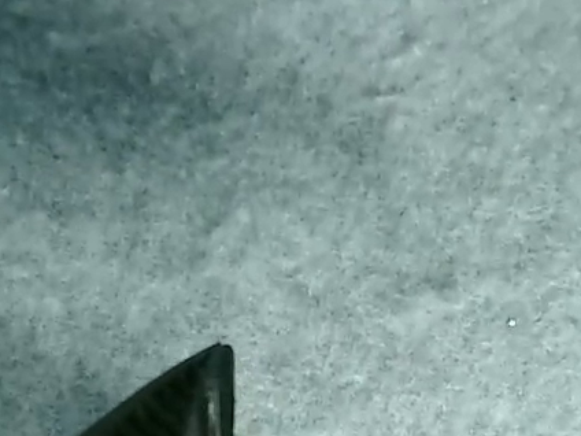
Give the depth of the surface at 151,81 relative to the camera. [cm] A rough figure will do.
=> 18 cm.
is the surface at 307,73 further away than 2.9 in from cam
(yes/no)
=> Yes.
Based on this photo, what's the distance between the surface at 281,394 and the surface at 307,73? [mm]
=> 98 mm.
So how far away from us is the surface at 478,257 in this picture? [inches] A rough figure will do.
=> 8 in.
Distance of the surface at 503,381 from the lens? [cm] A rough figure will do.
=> 20 cm.
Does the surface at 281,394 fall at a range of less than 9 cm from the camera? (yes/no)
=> No.
